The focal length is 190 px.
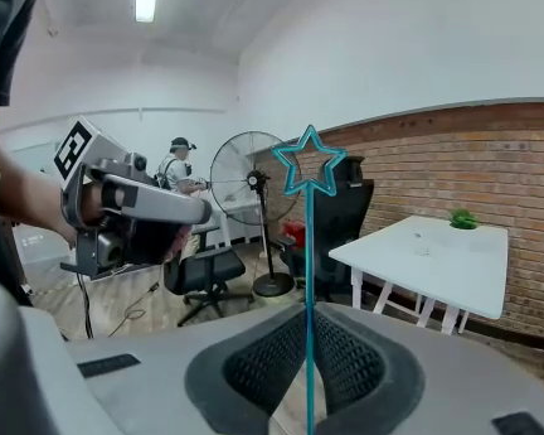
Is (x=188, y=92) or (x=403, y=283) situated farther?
(x=188, y=92)

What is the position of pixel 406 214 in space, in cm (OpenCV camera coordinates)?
(91.9, -1.4, 111.1)

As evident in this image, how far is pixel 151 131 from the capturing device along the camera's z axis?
2.423 m

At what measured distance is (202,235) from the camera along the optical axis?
5.679 ft

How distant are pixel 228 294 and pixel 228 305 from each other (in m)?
0.107

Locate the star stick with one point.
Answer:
(311, 260)

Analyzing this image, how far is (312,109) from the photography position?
1530mm

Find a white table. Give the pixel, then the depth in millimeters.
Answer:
(479, 278), 349 millimeters

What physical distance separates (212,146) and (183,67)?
133.6 cm

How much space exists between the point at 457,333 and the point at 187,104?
3.930 m

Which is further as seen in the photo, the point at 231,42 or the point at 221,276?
the point at 231,42

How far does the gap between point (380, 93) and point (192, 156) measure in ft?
8.492

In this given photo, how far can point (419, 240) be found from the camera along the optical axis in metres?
0.559

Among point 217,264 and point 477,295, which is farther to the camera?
point 217,264

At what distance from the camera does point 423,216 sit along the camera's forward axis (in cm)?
99.9

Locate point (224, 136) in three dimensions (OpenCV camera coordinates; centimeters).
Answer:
(-77.5, -126.4, 291.7)

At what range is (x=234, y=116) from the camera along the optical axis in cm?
292.2

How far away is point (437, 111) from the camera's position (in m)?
0.783

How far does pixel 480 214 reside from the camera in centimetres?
68.3
